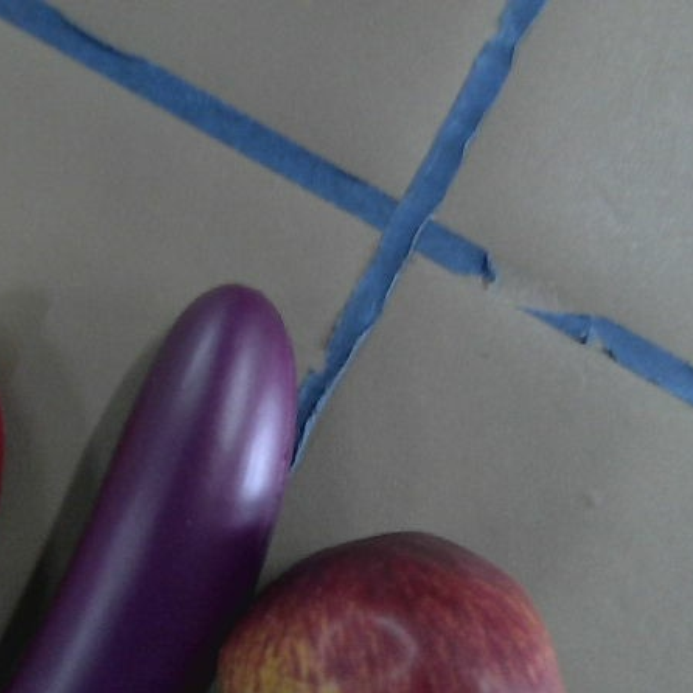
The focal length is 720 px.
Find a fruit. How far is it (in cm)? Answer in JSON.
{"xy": [393, 637], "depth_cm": 13.0}
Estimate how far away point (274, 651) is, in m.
0.14
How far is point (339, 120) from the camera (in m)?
0.20
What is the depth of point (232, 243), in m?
0.20
